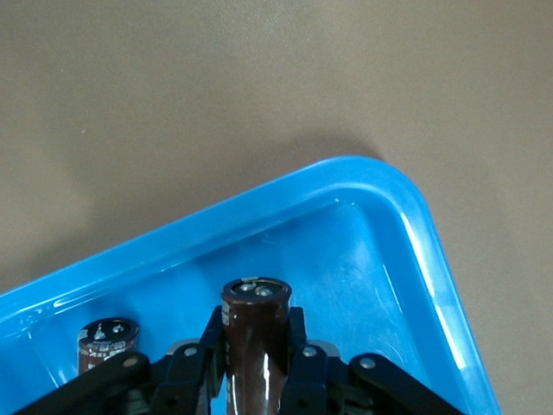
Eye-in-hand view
> What depth does the camera see the tray floor at column 363, row 267 at in millimeters?
I'd say 179mm.
> Say the depth of the dark brown electrolytic capacitor at column 255, row 346. I need it in millimeters.
129mm.
> Which one is less deep in the scene, pixel column 420, row 397 or pixel column 202, row 118?
Pixel column 420, row 397.
> For this image, determine the depth of pixel column 175, row 202. I need it in millimeters.
183mm, roughly.
> pixel column 498, row 40 further than 100mm from cam
Yes
